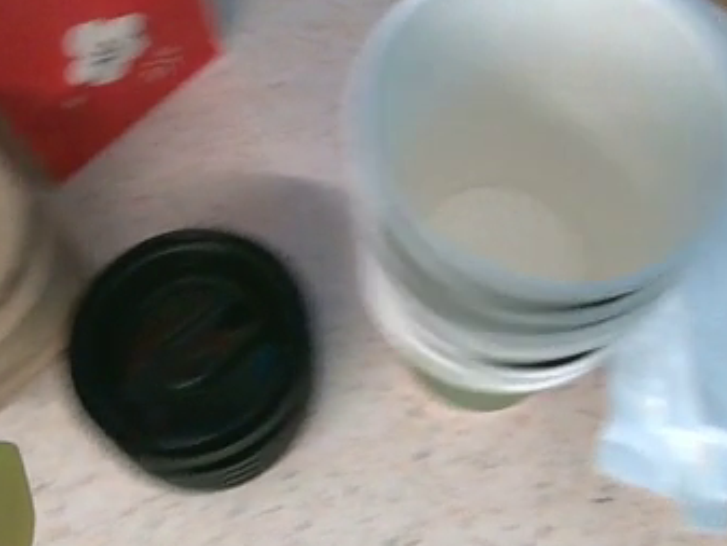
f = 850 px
**Is the round black plastic lid at (188, 359) located right or left of the gripper in the camera view?
A. left
B. right**
A

**The top cup at (525, 67) is the destination. Which way should the round black plastic lid at (188, 359) be pushed: left or right?
A. left
B. right**
B

**Image-space vertical direction needed to move the top cup at (525, 67) onto the round black plastic lid at (188, 359): up or down?
A. down
B. up**
A

